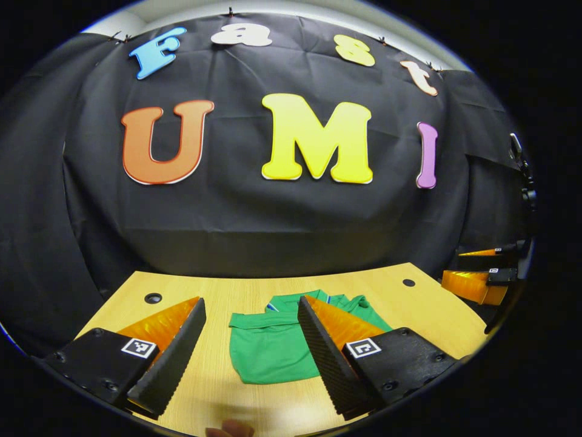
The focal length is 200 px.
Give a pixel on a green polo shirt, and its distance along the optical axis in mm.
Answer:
(271, 345), 311 mm

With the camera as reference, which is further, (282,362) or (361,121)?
(361,121)

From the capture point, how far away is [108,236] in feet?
1.420

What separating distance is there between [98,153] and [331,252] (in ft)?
2.809

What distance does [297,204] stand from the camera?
20.90 inches

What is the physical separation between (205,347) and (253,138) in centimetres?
59.5

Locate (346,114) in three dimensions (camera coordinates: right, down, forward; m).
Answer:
(0.196, -0.375, 0.525)

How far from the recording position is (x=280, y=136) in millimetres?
500

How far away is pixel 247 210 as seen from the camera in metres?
0.520

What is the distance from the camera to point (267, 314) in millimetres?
404

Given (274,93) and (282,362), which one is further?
(274,93)

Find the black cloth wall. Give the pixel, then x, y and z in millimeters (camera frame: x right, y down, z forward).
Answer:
(256, 207), at (-93, -35, 521)

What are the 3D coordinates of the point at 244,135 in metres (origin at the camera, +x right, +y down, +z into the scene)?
(-0.122, -0.267, 0.485)

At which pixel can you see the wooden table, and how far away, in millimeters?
[245, 291], 495 millimeters

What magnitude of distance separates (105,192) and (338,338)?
698 mm

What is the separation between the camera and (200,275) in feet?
1.818

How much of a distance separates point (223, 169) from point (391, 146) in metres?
0.562

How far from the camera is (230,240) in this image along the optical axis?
52.9cm

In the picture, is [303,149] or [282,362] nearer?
[282,362]

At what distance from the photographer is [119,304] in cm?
31.0
